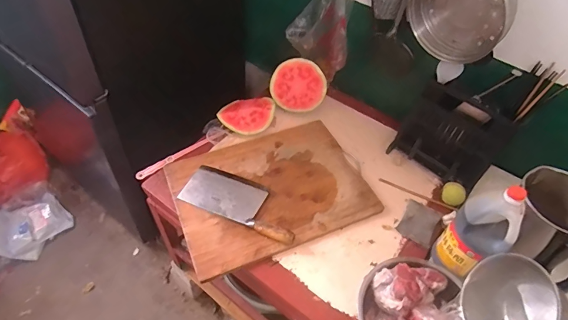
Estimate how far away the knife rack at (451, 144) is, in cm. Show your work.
Edge pixels: (410, 112), (492, 162)
True size ≈ 26.4 cm
Size in the image = √((492 − 410)² + (162 − 112)²) = 96 px
Focal length ≈ 370 px
Distance = focal length × true size / size in the image = 370 × 26.4 / 96 = 101.8 cm
